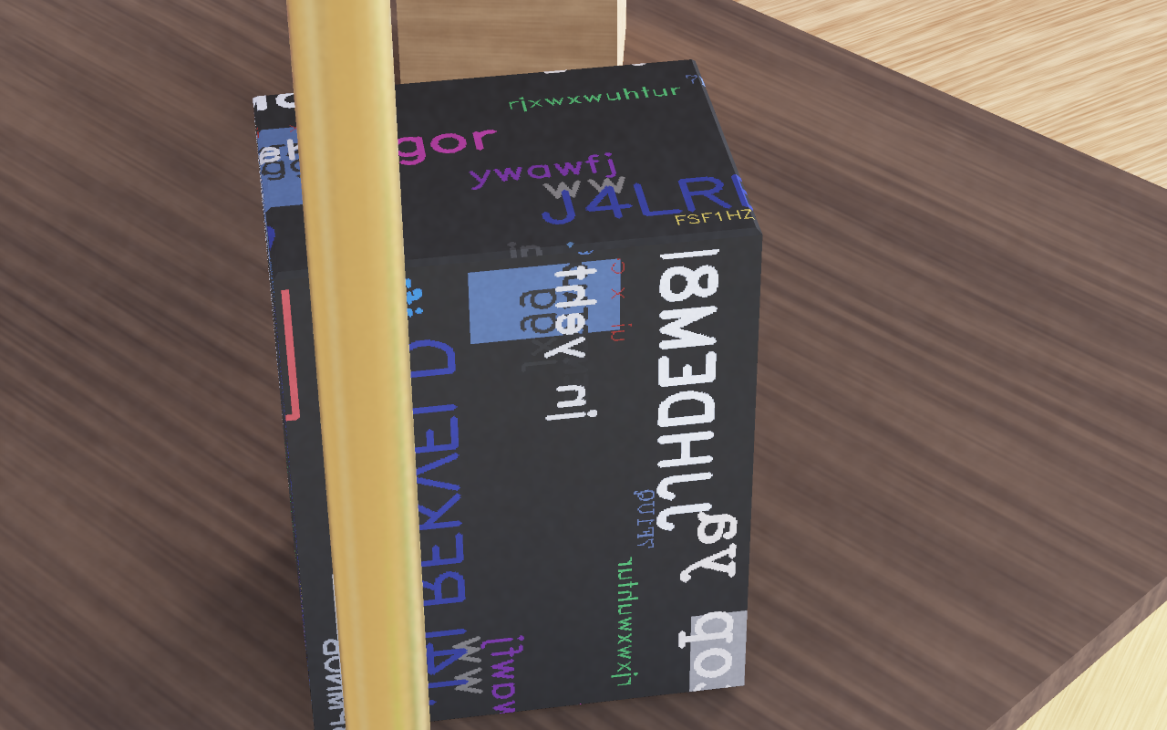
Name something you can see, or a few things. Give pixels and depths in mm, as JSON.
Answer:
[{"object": "box", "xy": [551, 386], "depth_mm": 385}]

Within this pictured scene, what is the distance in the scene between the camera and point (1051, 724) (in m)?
0.98

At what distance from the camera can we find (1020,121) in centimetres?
257.8

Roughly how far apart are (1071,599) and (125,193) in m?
0.22

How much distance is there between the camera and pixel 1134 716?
983mm

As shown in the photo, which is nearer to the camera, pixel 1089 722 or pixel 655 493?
pixel 655 493

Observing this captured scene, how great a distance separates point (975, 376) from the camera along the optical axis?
496mm

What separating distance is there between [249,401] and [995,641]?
14.7cm

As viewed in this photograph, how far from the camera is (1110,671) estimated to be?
1003 millimetres

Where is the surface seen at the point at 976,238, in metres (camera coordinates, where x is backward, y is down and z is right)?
(-0.533, -0.026, 0.080)

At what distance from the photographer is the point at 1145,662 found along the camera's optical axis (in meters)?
1.01

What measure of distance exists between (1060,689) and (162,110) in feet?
0.81

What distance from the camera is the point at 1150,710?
0.99 meters

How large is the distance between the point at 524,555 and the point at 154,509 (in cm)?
9.1

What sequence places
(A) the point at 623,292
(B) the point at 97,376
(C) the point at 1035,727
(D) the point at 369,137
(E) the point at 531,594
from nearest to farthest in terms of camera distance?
(D) the point at 369,137
(A) the point at 623,292
(E) the point at 531,594
(B) the point at 97,376
(C) the point at 1035,727

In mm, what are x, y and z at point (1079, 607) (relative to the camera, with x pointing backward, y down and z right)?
(-443, 41, 83)

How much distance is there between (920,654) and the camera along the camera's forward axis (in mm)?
434
